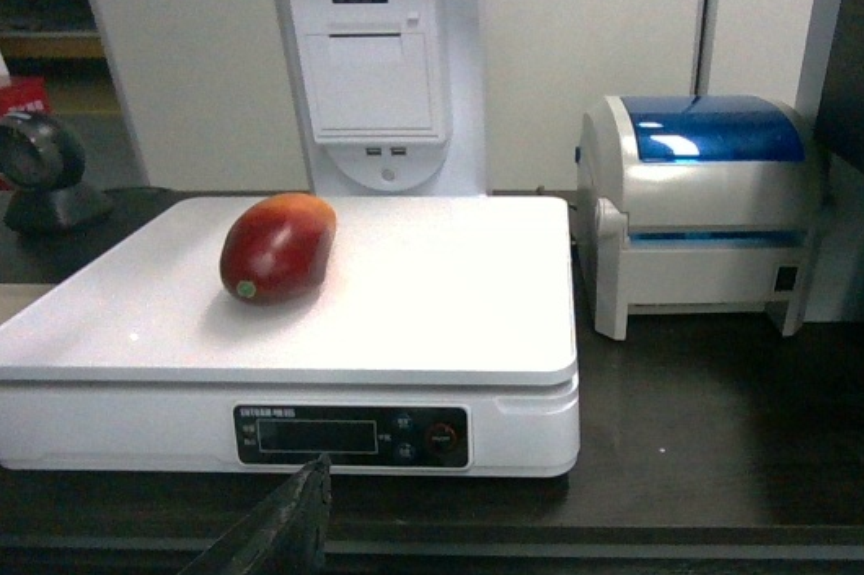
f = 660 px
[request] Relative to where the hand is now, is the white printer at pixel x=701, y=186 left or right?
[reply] right
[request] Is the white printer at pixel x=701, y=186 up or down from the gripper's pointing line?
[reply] down
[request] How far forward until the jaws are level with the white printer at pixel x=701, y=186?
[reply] 39.6cm
